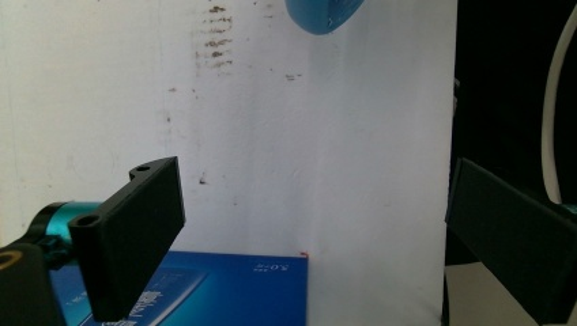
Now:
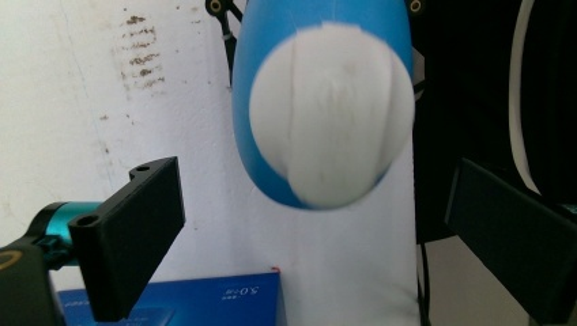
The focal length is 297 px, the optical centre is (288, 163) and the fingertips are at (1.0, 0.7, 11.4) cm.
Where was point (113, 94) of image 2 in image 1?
[185, 70]
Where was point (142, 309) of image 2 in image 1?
[176, 267]
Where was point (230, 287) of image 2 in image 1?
[261, 262]
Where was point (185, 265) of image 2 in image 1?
[219, 239]
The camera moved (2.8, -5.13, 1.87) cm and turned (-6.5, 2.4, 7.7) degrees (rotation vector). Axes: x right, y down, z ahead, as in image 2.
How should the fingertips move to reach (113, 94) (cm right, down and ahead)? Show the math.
Same point in image 1: (185, 70)
Lens distortion: small
With the camera's turn undone = (185, 70) rotated by (6.5, -2.4, -7.7) degrees = (152, 46)
Parallax in y = 46 − 94 = -48 px
Pixels from centre = 46 − 163 = -117 px
Depth = (focal length × move down − pixels from centre × move ahead) / parallax = (297 × (-5.13) − (-117) × 1.87) / (-48) = (-1523.61 − (-218.79)) / (-48) = -1304.82 / (-48) = 27.2 cm
Right of the camera ≈ -16.3 cm
Down from the camera ≈ -6.4 cm
Offset = (right, down, depth) − fingertips = (-16.3, -6.4, 27.2) − (1.0, 0.7, 11.4) = (-17.3, -7.1, 15.8) cm
Between the fingers? no
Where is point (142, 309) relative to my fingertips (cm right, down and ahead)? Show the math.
Same point in image 1: (176, 267)
Lens distortion: small
With the camera's turn undone = (176, 267) rotated by (6.5, -2.4, -7.7) degrees = (178, 246)
Parallax in y = 246 − 309 = -63 px
Pixels from centre = 246 − 163 = 83 px
Depth = (focal length × move down − pixels from centre × move ahead) / parallax = (297 × (-5.13) − 83 × 1.87) / (-63) = (-1523.61 − 155.21) / (-63) = -1678.82 / (-63) = 26.6 cm
Right of the camera ≈ -13.3 cm
Down from the camera ≈ 13.3 cm
Offset = (right, down, depth) − fingertips = (-13.3, 13.3, 26.6) − (1.0, 0.7, 11.4) = (-14.3, 12.6, 15.2) cm
Between the fingers? no
